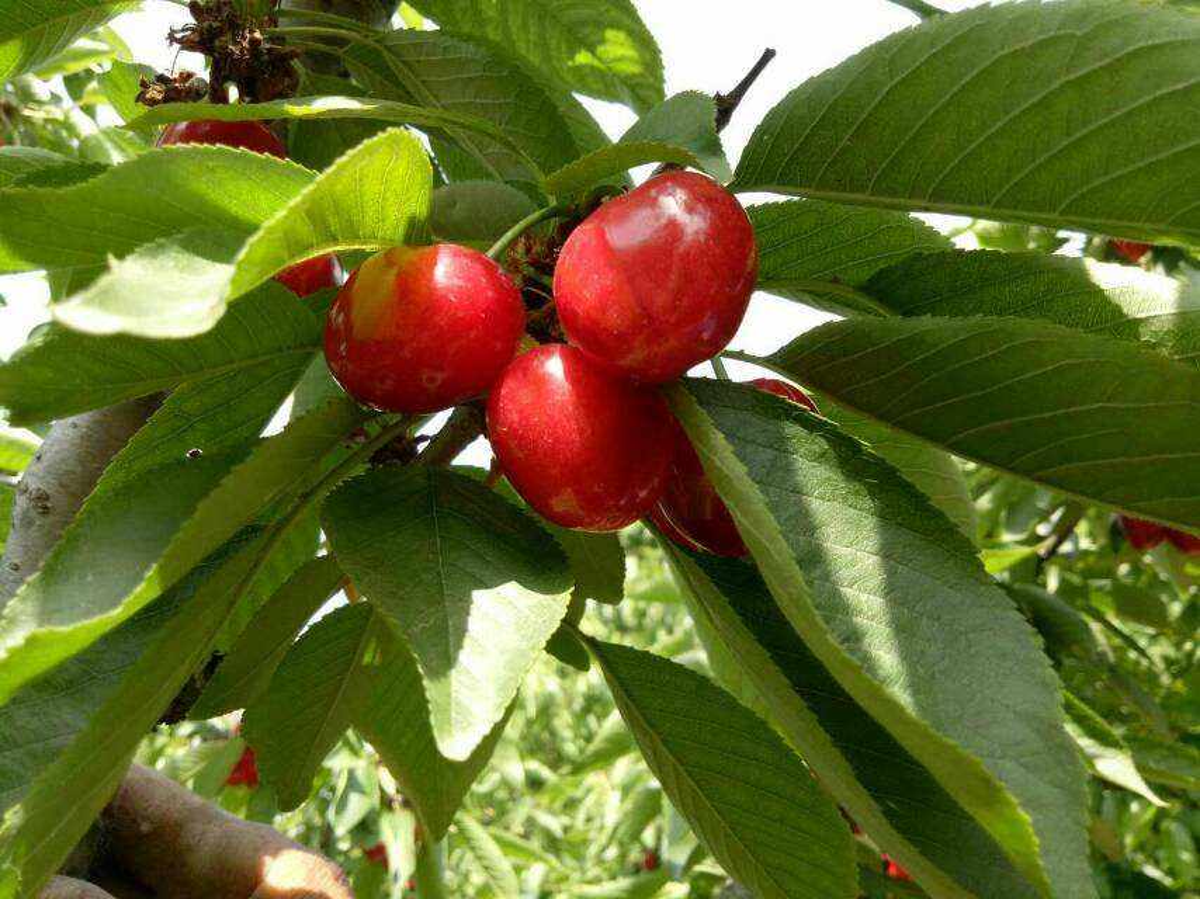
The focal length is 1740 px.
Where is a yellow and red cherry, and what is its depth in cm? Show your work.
Location: (658, 276)
Opposite edges: (588, 354), (731, 194)
Apparent span = √((731 − 588)² + (354 − 194)²) = 215 px
Real span ≈ 2.5 cm
Depth = focal length × real span / apparent span = 1740 × 2.5 / 215 = 20.2 cm
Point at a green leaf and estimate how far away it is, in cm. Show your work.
Location: (326, 115)
Opposite edges: (135, 118), (517, 143)
Apparent span = √((517 − 135)² + (143 − 118)²) = 383 px
Real span ≈ 4.7 cm
Depth = focal length × real span / apparent span = 1740 × 4.7 / 383 = 21.4 cm
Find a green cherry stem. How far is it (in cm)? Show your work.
Location: (523, 229)
Opposite edges: (488, 254), (558, 205)
Apparent span = √((558 − 488)² + (254 − 205)²) = 85 px
Real span ≈ 1.1 cm
Depth = focal length × real span / apparent span = 1740 × 1.1 / 85 = 22.5 cm
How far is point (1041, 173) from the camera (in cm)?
21.6
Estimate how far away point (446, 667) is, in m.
0.19
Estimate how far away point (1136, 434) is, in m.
0.21
